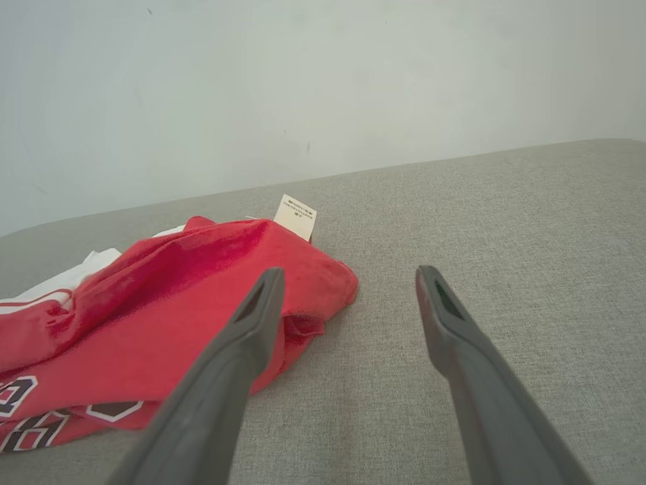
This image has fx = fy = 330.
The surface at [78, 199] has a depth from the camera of 0.74 meters.
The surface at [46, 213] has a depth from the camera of 0.77 meters.
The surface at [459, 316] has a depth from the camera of 0.08 meters.
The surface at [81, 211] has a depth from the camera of 0.75 meters.
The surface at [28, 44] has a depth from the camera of 0.60 meters.
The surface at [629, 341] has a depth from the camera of 0.16 meters.
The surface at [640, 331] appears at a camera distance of 0.16 meters.
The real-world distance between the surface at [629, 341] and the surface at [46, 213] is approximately 0.99 meters.
